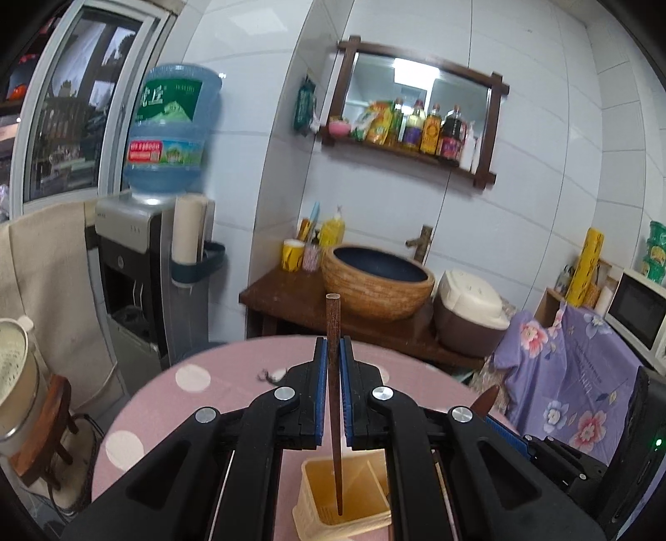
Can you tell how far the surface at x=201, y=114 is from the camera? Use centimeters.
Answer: 53
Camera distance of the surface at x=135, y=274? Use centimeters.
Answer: 55
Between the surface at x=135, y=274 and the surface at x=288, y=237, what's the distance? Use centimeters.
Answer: 63
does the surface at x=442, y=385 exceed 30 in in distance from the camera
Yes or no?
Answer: No
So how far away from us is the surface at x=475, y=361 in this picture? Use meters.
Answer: 0.65
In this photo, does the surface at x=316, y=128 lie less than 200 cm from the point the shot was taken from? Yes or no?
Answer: Yes
